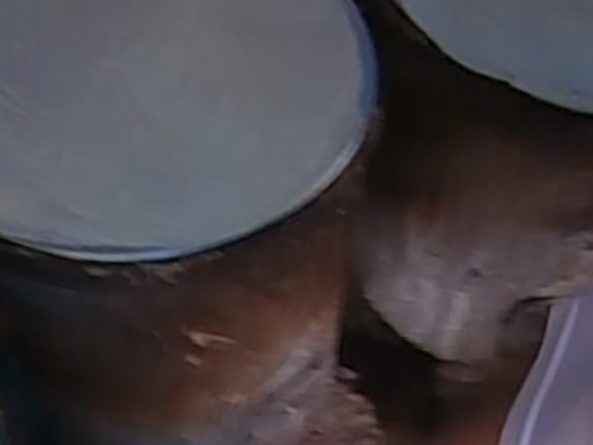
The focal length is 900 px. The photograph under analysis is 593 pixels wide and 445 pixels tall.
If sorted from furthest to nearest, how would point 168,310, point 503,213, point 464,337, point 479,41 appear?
point 464,337 > point 503,213 > point 479,41 > point 168,310

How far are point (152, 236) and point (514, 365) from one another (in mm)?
619

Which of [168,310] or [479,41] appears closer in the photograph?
[168,310]

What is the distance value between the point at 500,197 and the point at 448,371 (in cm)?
41.6

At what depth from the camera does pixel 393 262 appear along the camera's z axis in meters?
1.02

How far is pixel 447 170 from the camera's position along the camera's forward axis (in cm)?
84.0

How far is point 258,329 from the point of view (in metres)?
0.76

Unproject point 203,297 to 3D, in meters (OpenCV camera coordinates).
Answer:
(-0.069, 0.056, 0.667)

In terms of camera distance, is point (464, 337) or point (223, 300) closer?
point (223, 300)

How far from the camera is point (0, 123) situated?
0.67 m

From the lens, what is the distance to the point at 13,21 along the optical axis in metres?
0.72

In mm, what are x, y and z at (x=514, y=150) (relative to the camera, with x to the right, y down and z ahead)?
(190, -62, 789)

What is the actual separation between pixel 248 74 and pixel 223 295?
0.18 metres

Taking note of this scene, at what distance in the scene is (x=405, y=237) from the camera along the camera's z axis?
0.96 metres

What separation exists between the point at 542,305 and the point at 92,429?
495 millimetres

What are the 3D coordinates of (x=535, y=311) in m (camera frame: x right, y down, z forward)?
(0.263, 0.098, 0.991)

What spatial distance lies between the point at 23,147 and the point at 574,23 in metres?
0.45

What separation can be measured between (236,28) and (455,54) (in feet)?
0.60

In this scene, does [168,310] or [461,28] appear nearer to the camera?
[168,310]

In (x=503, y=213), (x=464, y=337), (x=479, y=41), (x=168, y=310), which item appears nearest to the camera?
(x=168, y=310)

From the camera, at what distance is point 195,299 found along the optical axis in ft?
2.18

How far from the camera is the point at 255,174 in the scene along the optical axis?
2.194 ft

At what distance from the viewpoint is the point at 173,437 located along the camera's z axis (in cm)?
89.8
